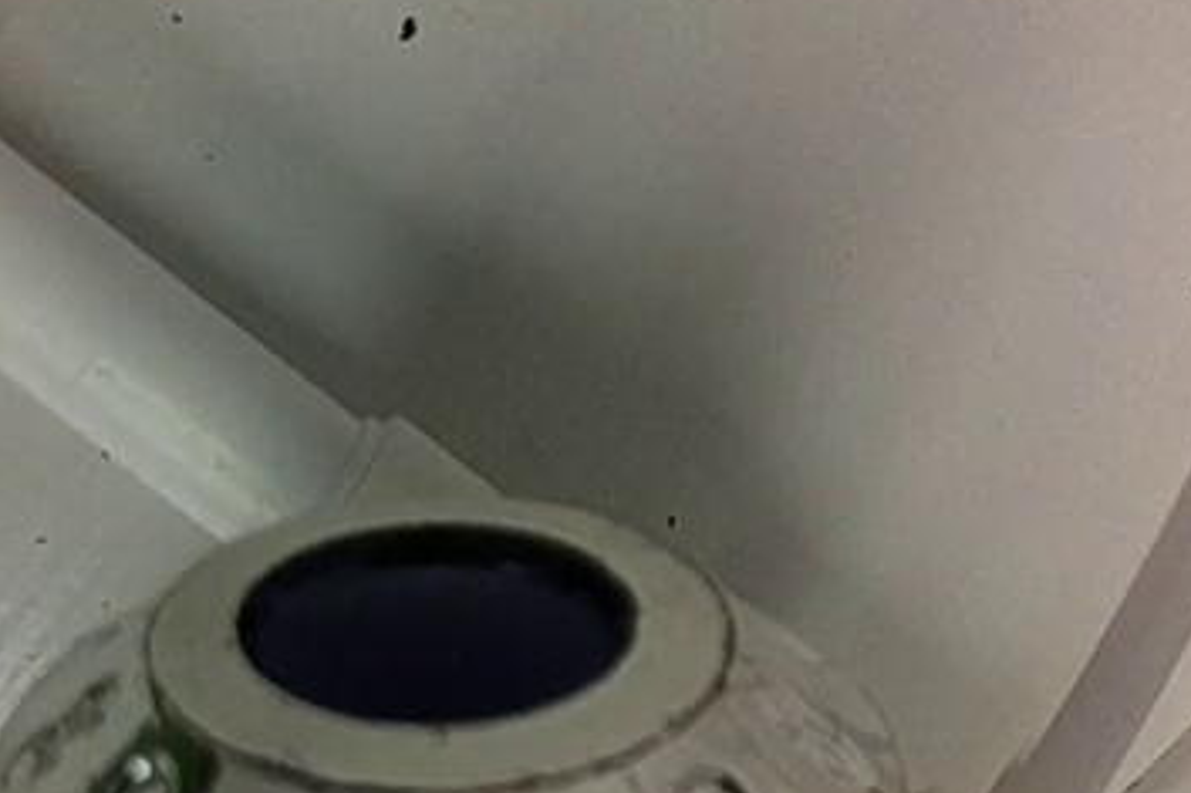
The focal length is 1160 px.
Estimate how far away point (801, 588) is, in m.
0.202
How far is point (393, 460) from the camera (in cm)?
15.7
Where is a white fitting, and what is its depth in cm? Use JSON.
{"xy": [153, 376], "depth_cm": 15.2}
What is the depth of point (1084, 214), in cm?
22.2
